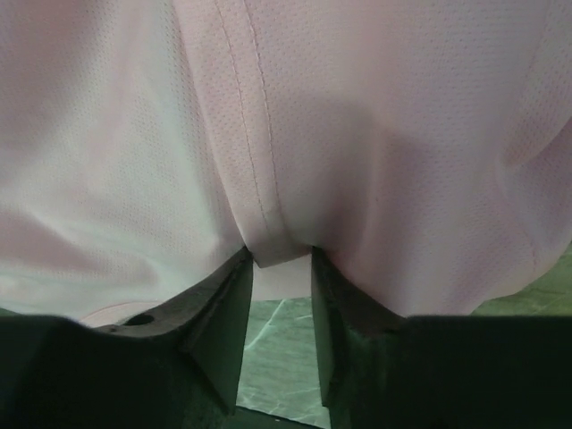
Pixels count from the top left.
Give me the depth of pixel x=134, y=207. Report lengths in cm. Round it.
14 cm

What is the distance between the camera and pixel x=41, y=134? Report lengths in cm. Round it.
13 cm

Is pixel x=534, y=53 located more distant from the camera compared to pixel x=120, y=94? Reply YES or NO.
NO

From the camera, how far is pixel x=450, y=122? Report lengths in cm. Round it.
9 cm

How far is it from pixel x=134, y=207 over to pixel x=445, y=25? Report lengths in cm. Round it.
12 cm

